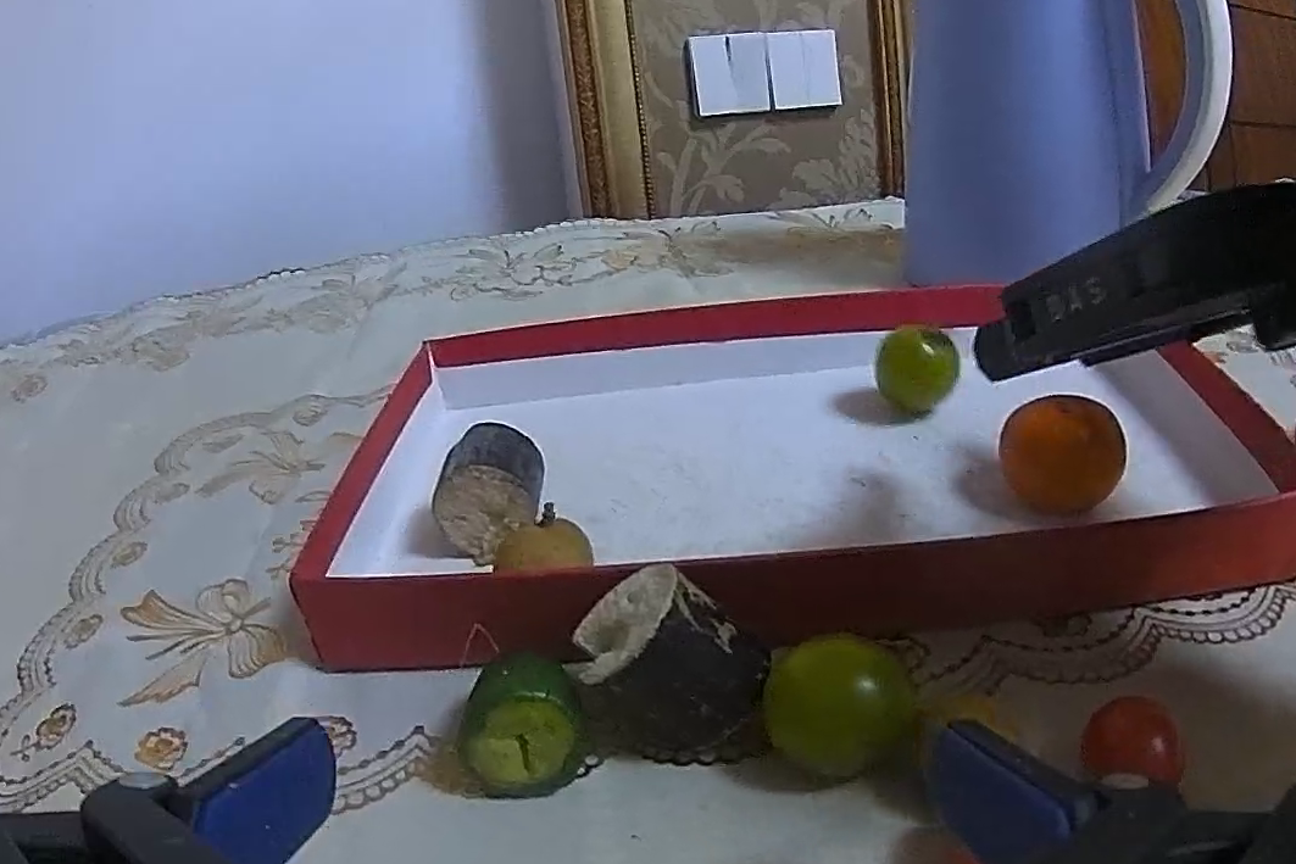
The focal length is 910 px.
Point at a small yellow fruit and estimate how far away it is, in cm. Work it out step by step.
Position in the image: (543, 546)
Edge pixels: (497, 546), (588, 538)
Apparent size = sqrt((588 - 497)**2 + (546 - 538)**2) = 91 px
True size ~ 2.7 cm
Distance from the camera = focal length * true size / apparent size = 910 * 2.7 / 91 = 27.0 cm
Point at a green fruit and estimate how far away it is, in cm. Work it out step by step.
Position in the image: (918, 369)
Edge pixels: (885, 336), (947, 398)
Apparent size = sqrt((947 - 885)**2 + (398 - 336)**2) = 88 px
True size ~ 3.5 cm
Distance from the camera = focal length * true size / apparent size = 910 * 3.5 / 88 = 36.2 cm
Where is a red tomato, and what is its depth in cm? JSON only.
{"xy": [1132, 741], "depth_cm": 17.0}
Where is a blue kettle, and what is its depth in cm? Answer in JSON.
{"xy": [1058, 101], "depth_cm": 40.3}
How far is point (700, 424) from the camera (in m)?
0.367
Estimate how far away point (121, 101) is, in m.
0.824
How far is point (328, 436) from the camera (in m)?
0.408
